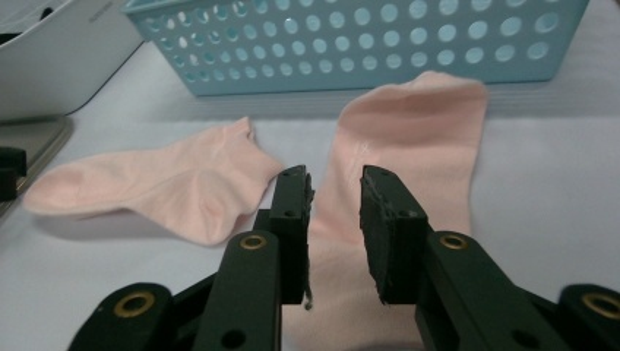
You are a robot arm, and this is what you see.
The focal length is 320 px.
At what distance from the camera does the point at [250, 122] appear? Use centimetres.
The point at [250, 122] sits about 23.5 centimetres away.
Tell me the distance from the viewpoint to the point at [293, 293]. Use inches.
Close to 3.1 inches.
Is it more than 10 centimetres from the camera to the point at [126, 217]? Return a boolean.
True
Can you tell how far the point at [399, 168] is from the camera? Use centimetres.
Depth: 17.1 centimetres.
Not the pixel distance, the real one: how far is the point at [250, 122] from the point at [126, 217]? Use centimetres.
Somewhere around 10.6 centimetres.
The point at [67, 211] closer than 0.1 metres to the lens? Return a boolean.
False
